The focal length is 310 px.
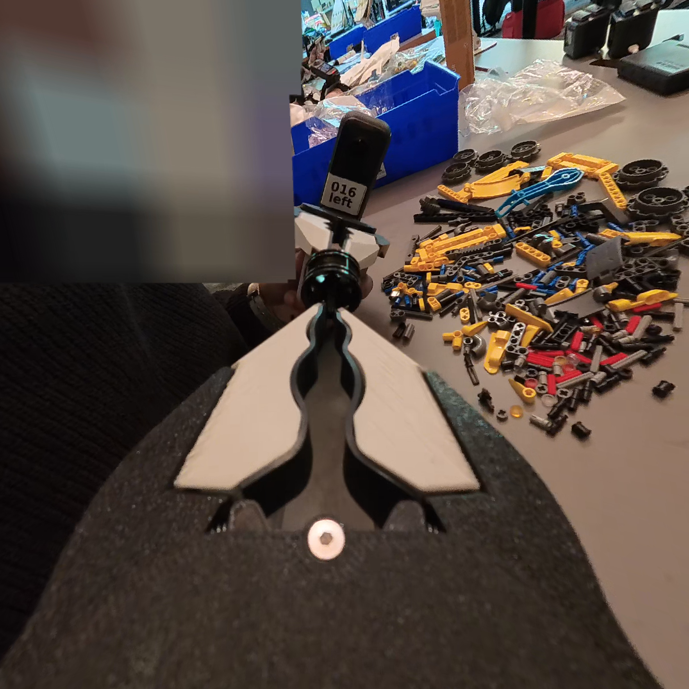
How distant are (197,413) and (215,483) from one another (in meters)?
0.022

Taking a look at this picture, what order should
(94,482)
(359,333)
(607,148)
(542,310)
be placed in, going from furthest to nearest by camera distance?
(607,148)
(542,310)
(94,482)
(359,333)

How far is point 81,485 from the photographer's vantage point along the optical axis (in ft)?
0.551

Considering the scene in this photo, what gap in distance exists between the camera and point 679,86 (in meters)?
0.393

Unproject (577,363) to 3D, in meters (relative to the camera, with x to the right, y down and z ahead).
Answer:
(0.163, 0.013, 0.228)

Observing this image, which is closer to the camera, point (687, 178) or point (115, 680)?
point (115, 680)

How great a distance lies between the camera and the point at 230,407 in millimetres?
81

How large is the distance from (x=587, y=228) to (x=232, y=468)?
371 millimetres

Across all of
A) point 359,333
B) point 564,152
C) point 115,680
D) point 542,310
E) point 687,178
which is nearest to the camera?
point 115,680

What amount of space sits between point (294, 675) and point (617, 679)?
0.040 m

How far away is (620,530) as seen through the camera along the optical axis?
16.8 centimetres

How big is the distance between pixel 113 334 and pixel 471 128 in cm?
59.2

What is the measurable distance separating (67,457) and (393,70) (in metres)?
1.528

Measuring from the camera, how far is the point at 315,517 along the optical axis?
0.737ft

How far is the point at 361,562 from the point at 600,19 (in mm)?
869

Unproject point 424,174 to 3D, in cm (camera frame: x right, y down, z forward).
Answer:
(12.9, -27.6, 51.0)

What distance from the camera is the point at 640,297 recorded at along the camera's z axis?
236 millimetres

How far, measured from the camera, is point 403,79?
0.580m

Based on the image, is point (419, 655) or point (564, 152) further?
point (564, 152)

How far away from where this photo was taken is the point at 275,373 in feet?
0.306

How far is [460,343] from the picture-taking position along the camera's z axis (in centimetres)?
26.8

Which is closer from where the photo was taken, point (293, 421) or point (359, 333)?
point (293, 421)

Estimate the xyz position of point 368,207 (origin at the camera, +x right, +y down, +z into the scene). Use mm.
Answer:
(38, -221, 505)
